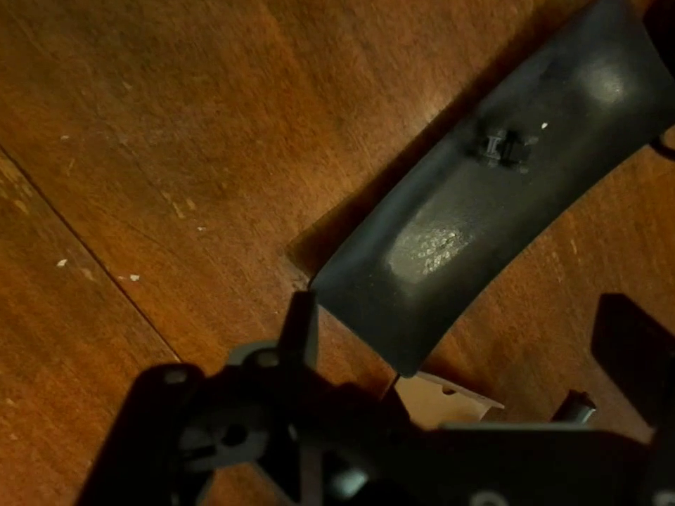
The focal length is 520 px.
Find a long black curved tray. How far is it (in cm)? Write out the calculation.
Pixel: (588, 99)
Endpoints: (351, 329), (650, 44)
Span in the image = sqrt((650 - 351)^2 + (329 - 44)^2) = 413 px
Real span: about 25.2 cm
Distance from the camera = focal length * real span / span in the image = 520 * 25.2 / 413 = 31.7 cm
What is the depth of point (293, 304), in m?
0.143
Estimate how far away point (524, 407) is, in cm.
42.0
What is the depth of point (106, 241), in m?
0.302
